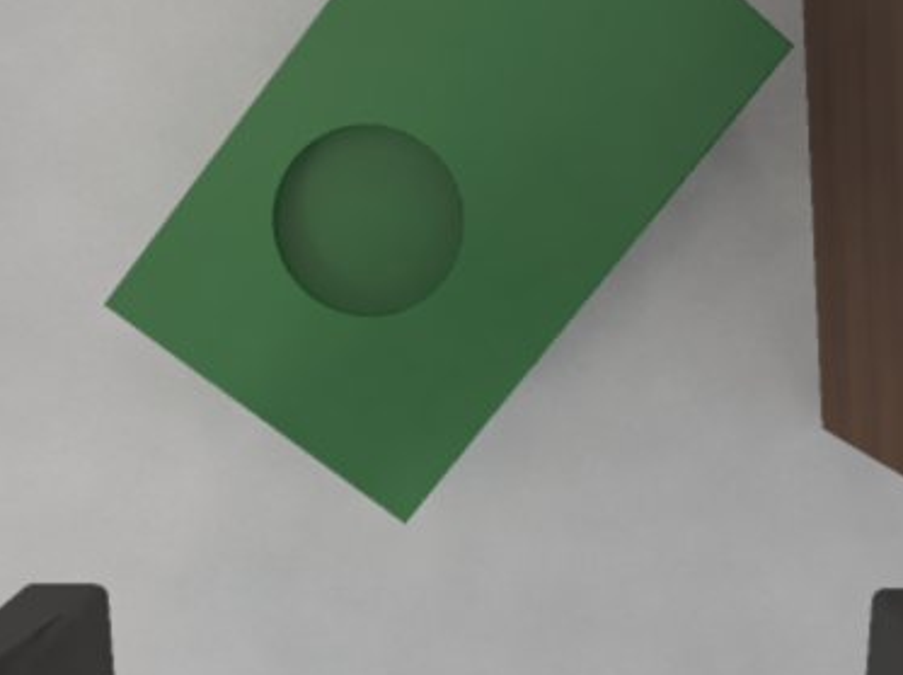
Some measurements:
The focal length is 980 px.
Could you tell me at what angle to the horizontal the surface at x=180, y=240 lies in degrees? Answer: 0°.
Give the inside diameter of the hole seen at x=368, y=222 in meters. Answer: 0.024 m.
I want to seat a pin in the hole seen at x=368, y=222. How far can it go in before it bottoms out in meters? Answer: 0.004 m.
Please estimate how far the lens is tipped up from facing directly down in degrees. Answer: 9°.
